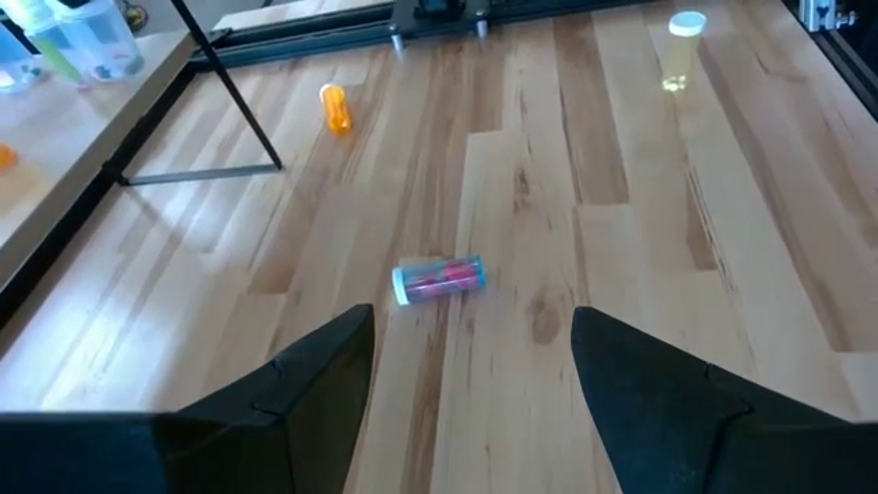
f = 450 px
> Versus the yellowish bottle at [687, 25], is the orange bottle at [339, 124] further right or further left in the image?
left
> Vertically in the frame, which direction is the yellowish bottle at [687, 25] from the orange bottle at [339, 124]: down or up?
up
